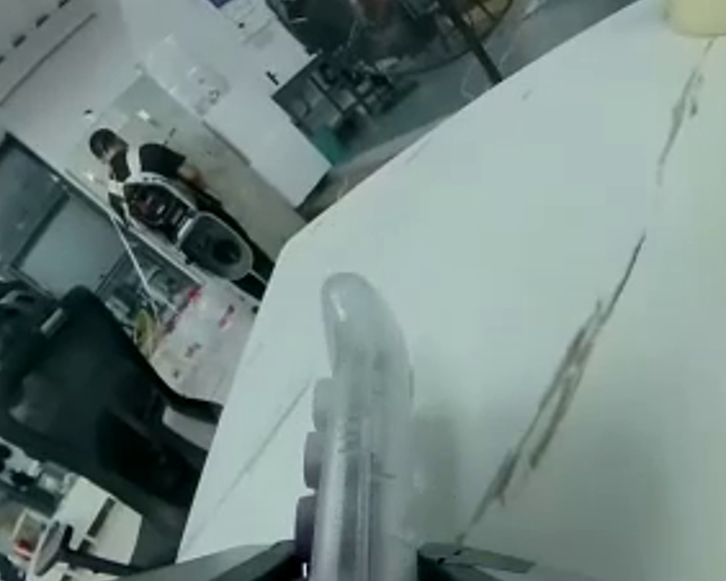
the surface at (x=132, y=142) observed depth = 2530 mm
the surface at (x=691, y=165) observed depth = 169 mm
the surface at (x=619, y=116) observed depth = 240 mm
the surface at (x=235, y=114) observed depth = 2881 mm
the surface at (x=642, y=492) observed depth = 98 mm
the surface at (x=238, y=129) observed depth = 2897 mm
